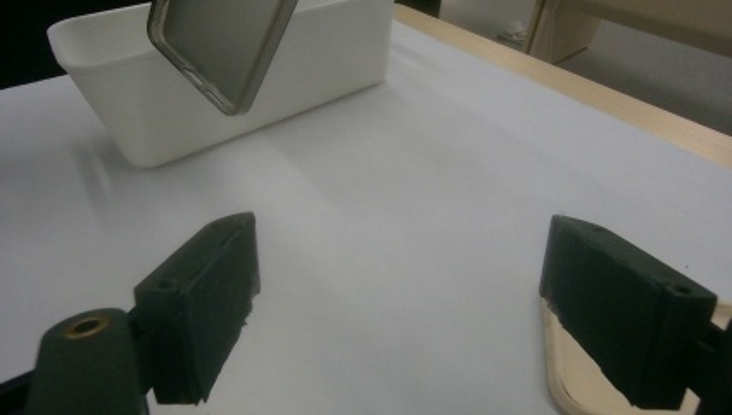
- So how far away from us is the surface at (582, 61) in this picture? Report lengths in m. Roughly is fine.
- about 1.94 meters
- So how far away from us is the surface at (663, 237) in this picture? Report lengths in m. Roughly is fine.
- about 0.26 meters
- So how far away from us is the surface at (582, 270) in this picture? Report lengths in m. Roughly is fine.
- about 0.08 meters
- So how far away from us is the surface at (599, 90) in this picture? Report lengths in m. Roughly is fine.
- about 0.43 meters
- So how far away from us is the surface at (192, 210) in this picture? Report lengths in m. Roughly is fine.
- about 0.28 meters
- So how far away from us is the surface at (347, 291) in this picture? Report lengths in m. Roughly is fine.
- about 0.23 meters
